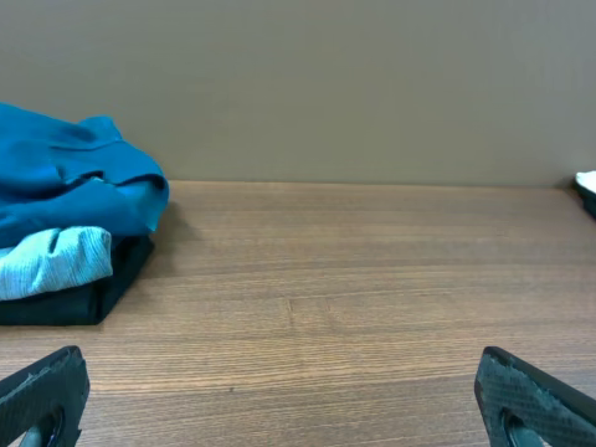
Would you say the point at (371, 381) lies more than 200 millimetres from where the camera is? Yes or no? yes
Camera-to-point at (466, 411) range? 301 millimetres
the depth at the point at (226, 22)? 502 millimetres
Need to know the nearer one: the point at (389, 283) or the point at (284, 339). the point at (284, 339)
